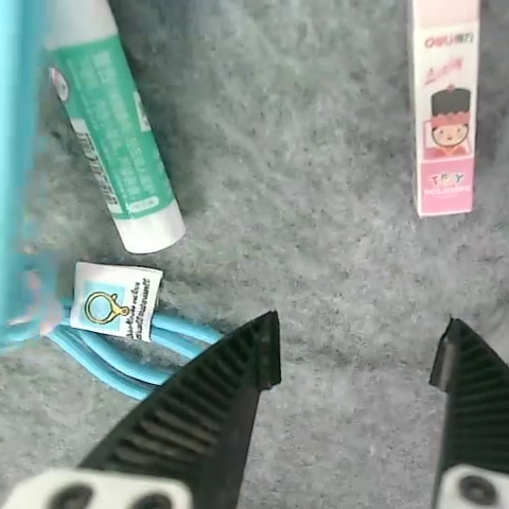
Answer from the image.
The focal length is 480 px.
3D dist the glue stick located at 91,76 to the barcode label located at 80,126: 1.5 cm
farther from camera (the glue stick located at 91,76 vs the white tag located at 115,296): the white tag
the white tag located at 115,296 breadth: 3.0 cm
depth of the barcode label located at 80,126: 13.3 cm
